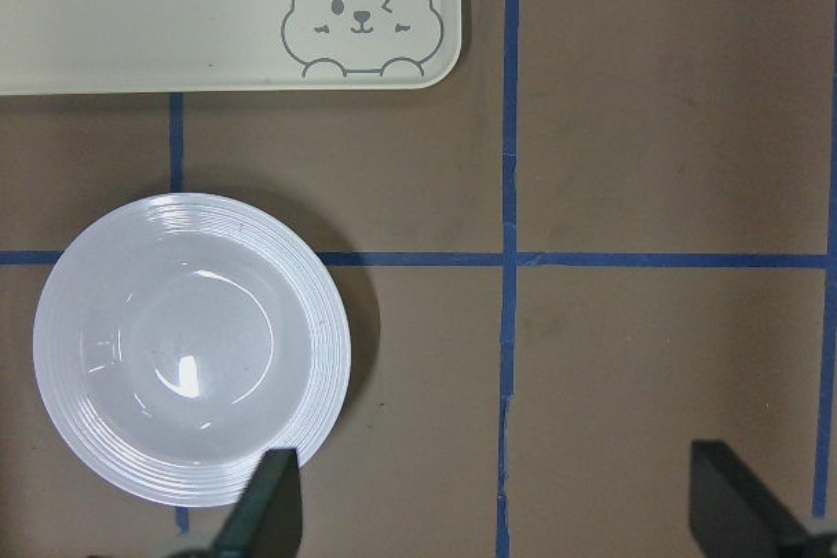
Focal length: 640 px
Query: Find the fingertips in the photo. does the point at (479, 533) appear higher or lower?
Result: In the photo, the point at (479, 533) appears lower than the fingertips.
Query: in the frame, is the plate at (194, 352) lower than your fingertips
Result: No.
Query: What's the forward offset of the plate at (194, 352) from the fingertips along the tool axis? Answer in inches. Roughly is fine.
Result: Roughly 12 in.
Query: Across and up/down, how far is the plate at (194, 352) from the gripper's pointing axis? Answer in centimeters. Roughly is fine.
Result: The gripper should go 20 cm to the left and 7 cm down.
